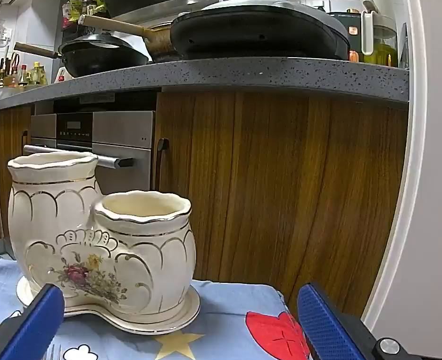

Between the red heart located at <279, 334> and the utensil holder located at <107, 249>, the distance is 0.18 m.
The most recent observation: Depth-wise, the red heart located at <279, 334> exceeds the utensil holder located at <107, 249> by 0.05 m.
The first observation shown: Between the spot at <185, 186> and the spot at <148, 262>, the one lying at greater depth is the spot at <185, 186>.
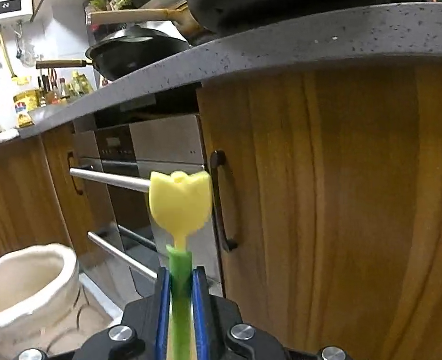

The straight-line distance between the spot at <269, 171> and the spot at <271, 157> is 0.02 m.
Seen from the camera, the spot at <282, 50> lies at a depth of 0.26 m.
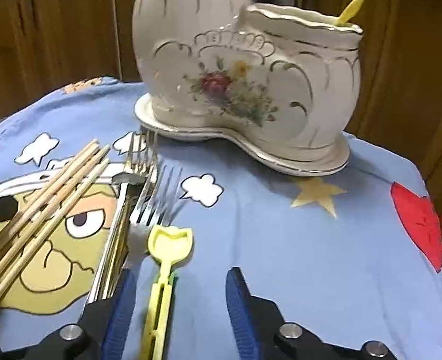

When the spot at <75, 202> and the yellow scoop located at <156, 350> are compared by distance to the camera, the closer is the yellow scoop located at <156, 350>.
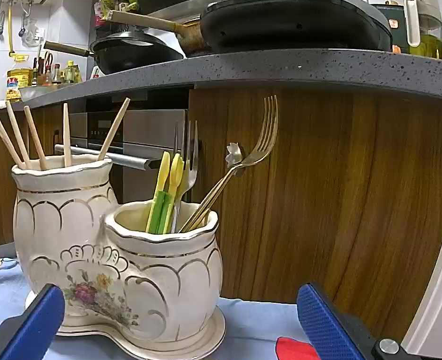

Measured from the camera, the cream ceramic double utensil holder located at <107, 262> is 0.18 m away.
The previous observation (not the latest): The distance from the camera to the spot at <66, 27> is 1.05 m.
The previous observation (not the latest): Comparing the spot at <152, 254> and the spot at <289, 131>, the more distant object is the spot at <289, 131>.
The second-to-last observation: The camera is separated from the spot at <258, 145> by 0.21 m.
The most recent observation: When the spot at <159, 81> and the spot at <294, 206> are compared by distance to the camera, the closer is the spot at <294, 206>.
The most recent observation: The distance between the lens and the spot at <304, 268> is 0.40 m.
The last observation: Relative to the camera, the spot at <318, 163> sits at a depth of 0.37 m.
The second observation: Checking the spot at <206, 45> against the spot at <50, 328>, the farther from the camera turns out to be the spot at <206, 45>.
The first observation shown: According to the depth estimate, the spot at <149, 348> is 0.21 m from the camera.
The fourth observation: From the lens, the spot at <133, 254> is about 0.17 m away.
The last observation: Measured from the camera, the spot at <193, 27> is 0.69 m away.
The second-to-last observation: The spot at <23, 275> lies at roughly 0.13 m from the camera.
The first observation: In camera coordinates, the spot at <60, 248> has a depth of 0.20 m.
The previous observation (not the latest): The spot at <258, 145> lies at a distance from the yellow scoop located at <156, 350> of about 0.15 m.
